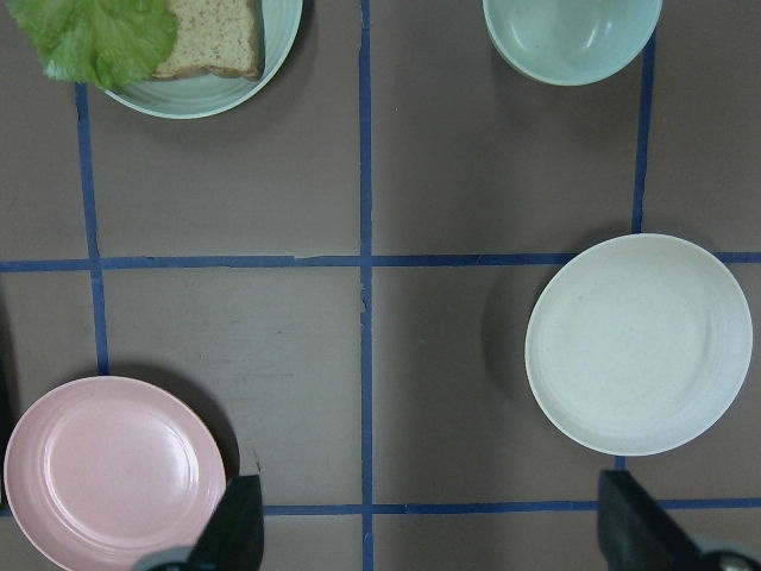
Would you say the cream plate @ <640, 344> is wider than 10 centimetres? yes
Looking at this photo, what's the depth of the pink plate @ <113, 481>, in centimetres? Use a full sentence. The camera is separated from the pink plate @ <113, 481> by 52.3 centimetres.
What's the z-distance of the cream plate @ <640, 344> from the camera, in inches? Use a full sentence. Measured from the camera, the cream plate @ <640, 344> is 19.9 inches away.
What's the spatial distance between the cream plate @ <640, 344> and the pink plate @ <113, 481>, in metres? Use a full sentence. The 3D distance between the cream plate @ <640, 344> and the pink plate @ <113, 481> comes to 0.509 metres.
